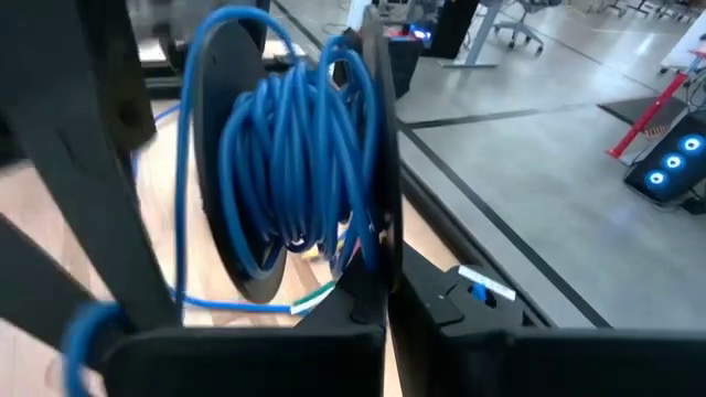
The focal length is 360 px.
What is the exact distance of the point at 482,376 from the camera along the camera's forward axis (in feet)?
0.145

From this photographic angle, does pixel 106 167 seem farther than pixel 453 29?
No

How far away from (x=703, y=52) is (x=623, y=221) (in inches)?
42.49

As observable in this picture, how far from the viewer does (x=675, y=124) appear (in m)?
1.974

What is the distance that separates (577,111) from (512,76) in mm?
623

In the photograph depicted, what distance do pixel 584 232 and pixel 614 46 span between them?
4048 millimetres

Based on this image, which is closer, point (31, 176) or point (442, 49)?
point (31, 176)

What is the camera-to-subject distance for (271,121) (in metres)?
0.094

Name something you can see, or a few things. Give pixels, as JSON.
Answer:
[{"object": "blue cord", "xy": [292, 143]}]

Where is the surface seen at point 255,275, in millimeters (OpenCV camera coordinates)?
(-27, 22, 99)

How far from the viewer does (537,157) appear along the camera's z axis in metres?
2.210

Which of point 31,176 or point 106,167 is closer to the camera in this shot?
point 106,167

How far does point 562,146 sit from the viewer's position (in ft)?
7.834

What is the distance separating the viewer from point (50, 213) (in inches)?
11.69

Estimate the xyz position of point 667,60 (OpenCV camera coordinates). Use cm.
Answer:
(382.0, -163.0, 425.7)

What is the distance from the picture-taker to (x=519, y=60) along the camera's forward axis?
3.503 m

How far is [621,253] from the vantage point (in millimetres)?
1710

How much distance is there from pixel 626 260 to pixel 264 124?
6.865 feet
